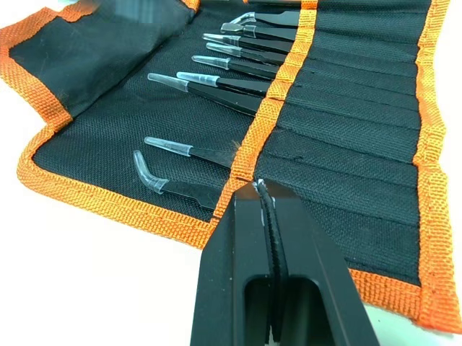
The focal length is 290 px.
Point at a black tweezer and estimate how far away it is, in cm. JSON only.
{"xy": [283, 47], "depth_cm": 16.7}
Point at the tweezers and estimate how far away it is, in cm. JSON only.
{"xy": [220, 158], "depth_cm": 12.0}
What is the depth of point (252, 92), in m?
0.146
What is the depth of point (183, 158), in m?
0.123
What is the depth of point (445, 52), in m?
0.149
